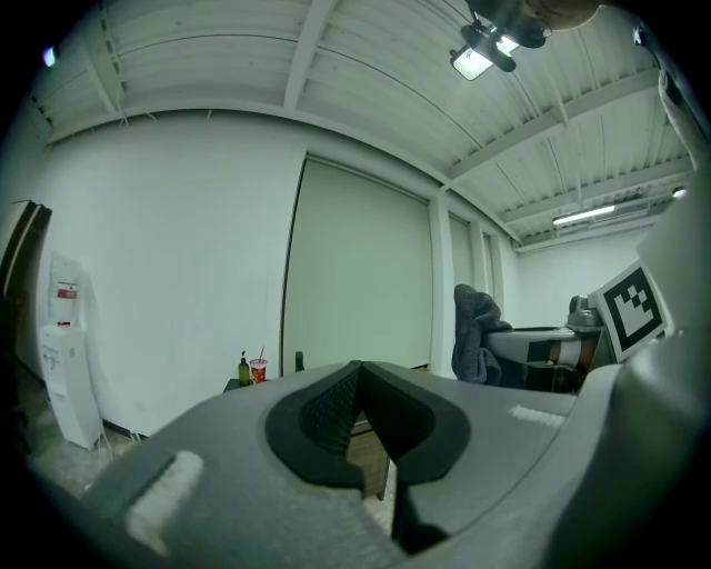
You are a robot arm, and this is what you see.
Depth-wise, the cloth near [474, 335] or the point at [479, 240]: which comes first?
Looks like the cloth near [474, 335].
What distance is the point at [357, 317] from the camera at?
Maybe 4.5 feet.
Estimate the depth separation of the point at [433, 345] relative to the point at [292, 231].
1.5 feet behind.
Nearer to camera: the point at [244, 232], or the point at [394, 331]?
Looks like the point at [244, 232].
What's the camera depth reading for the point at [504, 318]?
The camera is 7.6 feet from the point at [504, 318].
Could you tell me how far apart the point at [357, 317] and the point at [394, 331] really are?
About 1.4 feet, straight-line.
